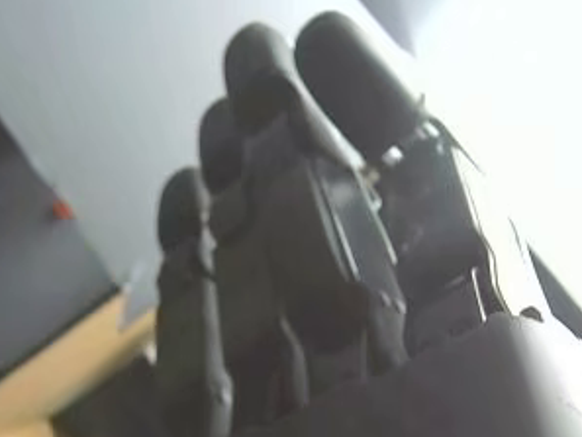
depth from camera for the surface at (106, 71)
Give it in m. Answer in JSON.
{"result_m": 0.272}
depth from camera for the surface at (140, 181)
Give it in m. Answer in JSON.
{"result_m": 0.261}
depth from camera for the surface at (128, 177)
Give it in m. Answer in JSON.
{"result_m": 0.262}
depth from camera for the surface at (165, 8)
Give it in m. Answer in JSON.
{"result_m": 0.276}
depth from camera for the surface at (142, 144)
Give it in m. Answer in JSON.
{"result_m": 0.265}
